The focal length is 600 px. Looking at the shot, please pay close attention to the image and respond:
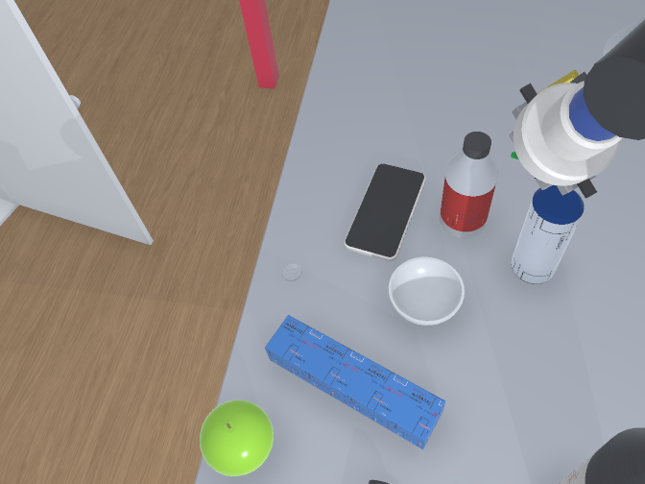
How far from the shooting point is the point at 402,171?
0.819 metres

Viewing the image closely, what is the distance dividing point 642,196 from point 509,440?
0.383 meters

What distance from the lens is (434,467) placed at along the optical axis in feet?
2.008

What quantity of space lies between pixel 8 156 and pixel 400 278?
112.5 cm

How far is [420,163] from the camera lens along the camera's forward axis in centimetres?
83.5

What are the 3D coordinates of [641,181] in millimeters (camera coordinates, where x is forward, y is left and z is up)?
(786, -428, 80)

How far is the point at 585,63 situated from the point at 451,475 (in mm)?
665

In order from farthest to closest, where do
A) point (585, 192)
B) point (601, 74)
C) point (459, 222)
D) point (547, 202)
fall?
point (459, 222) → point (547, 202) → point (585, 192) → point (601, 74)

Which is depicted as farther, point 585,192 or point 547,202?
point 547,202

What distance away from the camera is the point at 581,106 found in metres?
0.385

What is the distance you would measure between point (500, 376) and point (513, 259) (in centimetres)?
14.6

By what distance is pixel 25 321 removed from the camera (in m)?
1.467

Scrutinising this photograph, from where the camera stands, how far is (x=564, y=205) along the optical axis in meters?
0.615

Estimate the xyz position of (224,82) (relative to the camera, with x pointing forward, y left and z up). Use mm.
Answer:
(1879, 305, 497)

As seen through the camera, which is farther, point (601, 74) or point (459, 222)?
point (459, 222)

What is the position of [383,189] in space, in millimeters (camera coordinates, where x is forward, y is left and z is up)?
(805, -83, 70)

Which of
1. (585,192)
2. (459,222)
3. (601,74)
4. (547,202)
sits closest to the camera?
(601,74)

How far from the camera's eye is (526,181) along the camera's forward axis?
2.635 feet

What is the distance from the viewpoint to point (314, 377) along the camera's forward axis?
0.643 meters

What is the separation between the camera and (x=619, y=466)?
40.7 centimetres

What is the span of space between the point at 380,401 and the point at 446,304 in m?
0.154

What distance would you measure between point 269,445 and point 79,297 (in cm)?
104.5
